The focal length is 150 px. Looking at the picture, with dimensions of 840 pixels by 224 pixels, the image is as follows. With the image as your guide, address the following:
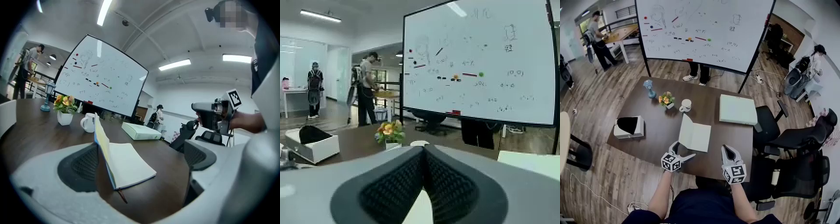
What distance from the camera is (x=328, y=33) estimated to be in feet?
14.002

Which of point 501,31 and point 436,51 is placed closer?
point 501,31

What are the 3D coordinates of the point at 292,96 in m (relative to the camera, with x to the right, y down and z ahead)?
(-3.955, -0.261, 3.787)

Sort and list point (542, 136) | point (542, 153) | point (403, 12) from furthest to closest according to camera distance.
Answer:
point (403, 12) → point (542, 136) → point (542, 153)

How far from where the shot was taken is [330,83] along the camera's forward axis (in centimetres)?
543.1

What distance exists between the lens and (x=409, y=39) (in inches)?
47.51

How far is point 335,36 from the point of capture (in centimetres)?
448.1

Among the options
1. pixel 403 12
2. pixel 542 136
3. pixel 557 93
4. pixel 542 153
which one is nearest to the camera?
pixel 557 93

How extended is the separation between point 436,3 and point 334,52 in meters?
4.458

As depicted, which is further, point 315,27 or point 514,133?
point 315,27

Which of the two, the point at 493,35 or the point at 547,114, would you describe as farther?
the point at 493,35

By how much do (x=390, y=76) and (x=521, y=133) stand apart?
4635 millimetres

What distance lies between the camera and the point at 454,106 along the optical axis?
3.451 ft

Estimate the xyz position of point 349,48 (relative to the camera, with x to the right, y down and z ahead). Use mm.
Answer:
(-2810, -2346, 5011)

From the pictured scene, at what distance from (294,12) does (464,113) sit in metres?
5.802

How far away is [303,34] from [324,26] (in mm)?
809

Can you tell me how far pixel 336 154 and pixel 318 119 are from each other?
3725 mm

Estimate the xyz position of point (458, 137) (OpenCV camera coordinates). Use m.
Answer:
(0.680, 0.474, 2.636)

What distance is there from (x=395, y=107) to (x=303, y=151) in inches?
144.50

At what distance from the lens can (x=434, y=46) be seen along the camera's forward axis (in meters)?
1.057

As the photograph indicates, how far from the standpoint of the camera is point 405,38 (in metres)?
1.236

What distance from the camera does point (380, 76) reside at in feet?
17.335

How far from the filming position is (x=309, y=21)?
11.971 feet
